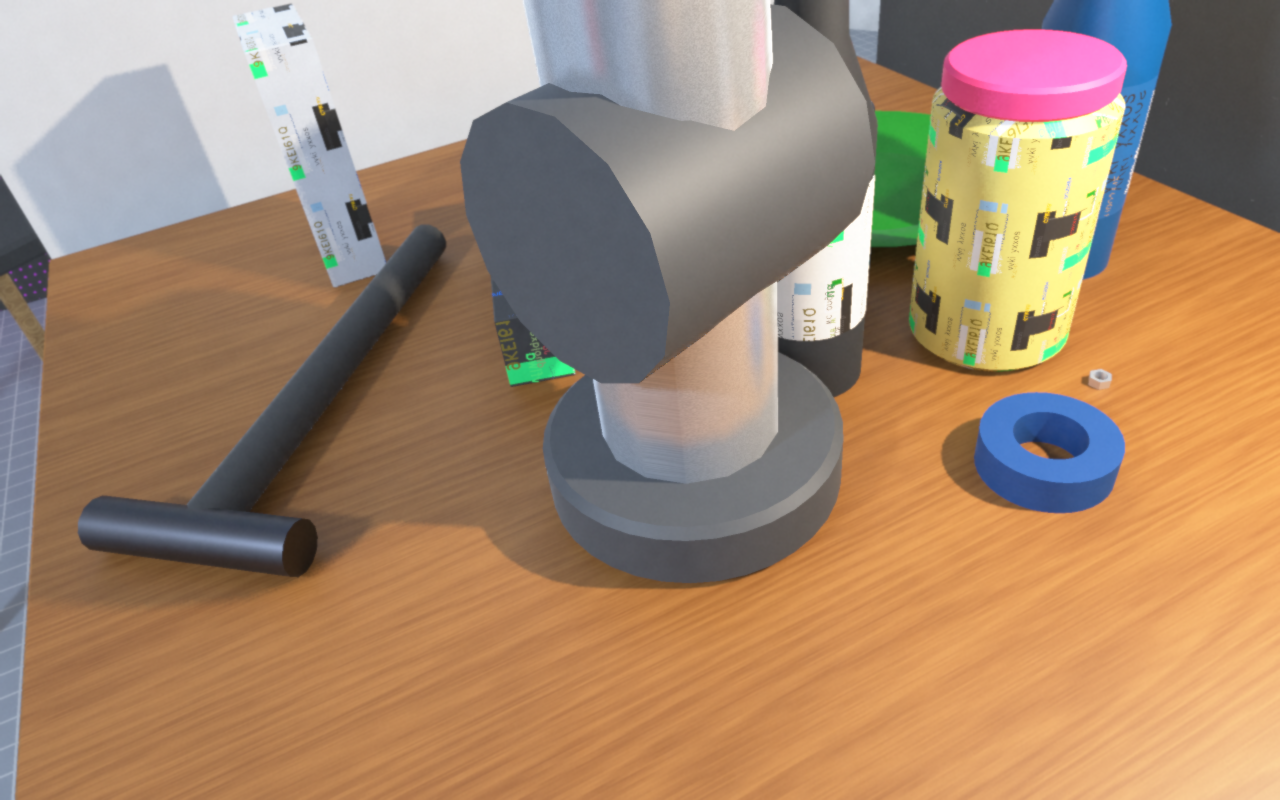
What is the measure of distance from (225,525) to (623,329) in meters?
0.222

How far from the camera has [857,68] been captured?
378mm

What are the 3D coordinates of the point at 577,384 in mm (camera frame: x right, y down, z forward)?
(-31, -8, 443)

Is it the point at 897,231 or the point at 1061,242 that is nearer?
the point at 1061,242

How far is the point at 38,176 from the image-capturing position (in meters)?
0.703

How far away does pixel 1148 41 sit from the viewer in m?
0.440

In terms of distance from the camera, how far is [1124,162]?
48.2 cm

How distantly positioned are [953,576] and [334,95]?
0.651 meters

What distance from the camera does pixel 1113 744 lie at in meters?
0.312

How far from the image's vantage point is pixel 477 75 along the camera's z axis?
815 millimetres

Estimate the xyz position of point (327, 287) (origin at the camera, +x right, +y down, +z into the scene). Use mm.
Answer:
(-213, -77, 610)

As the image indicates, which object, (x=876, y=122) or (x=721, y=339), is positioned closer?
(x=721, y=339)

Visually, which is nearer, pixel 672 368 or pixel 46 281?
pixel 672 368

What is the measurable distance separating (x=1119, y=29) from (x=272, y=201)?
605 millimetres

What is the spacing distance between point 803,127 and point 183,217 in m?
0.646

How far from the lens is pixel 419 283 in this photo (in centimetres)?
58.8

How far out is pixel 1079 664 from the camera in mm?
337
